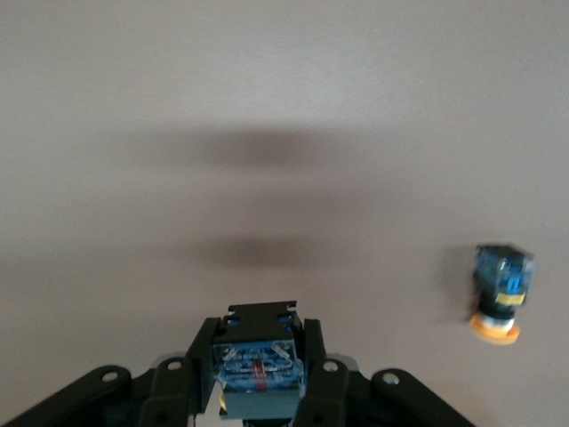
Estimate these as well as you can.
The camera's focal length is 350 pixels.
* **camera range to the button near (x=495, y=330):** 11.9 in
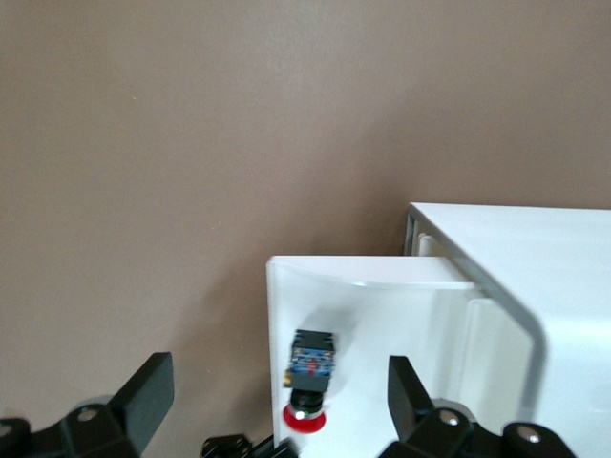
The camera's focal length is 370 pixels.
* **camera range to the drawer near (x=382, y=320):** 11.4 in
